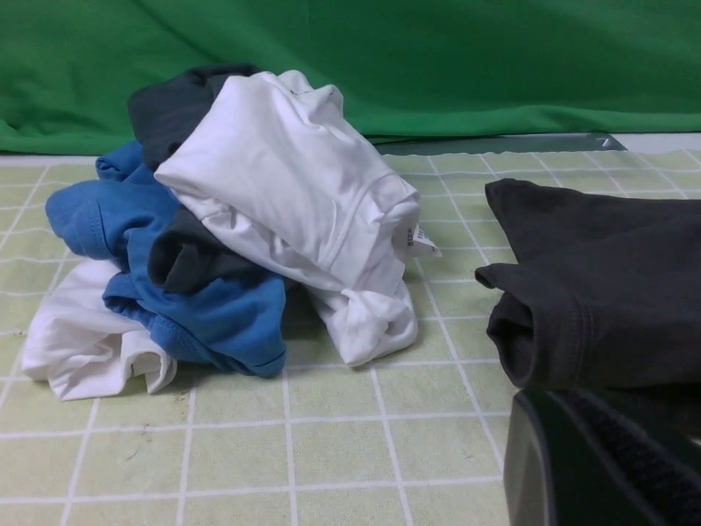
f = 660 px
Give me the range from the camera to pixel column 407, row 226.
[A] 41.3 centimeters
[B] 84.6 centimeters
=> A
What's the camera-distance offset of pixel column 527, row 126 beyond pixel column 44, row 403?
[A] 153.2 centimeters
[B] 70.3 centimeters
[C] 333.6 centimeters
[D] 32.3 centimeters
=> D
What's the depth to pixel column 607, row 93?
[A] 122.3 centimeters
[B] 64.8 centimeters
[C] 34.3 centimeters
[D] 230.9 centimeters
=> B
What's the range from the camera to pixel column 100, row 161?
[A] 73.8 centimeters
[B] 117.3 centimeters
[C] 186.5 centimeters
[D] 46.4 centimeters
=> D
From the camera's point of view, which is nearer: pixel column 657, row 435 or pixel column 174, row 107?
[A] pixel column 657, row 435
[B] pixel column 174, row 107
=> A
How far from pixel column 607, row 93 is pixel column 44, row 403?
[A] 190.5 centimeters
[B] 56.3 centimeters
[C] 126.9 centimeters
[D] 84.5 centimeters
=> B
